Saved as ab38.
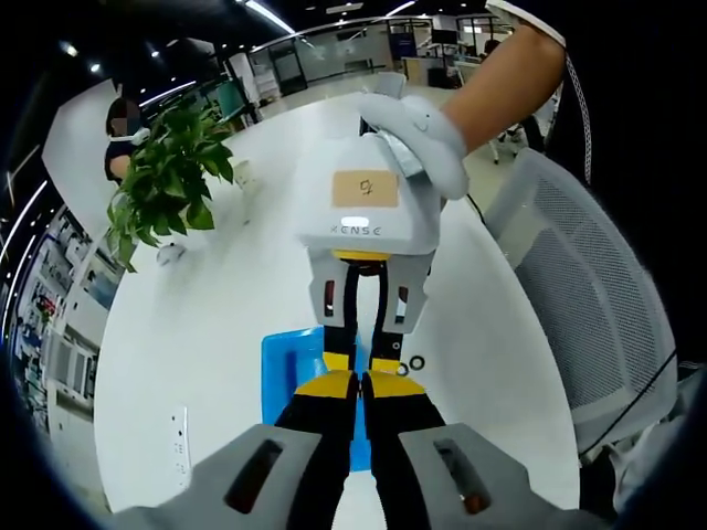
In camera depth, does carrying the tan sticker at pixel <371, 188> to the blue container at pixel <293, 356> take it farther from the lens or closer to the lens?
farther
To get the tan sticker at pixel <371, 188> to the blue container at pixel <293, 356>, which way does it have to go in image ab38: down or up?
down
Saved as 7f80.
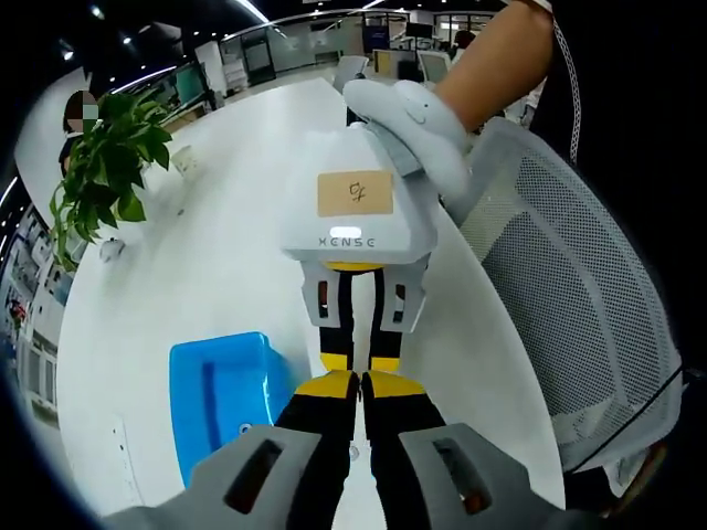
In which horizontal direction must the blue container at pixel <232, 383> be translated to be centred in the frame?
right
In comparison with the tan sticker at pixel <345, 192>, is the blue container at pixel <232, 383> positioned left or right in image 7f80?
left
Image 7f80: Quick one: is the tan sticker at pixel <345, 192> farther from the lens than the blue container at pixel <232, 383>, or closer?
closer
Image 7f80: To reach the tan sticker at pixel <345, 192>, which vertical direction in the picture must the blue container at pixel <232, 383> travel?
up
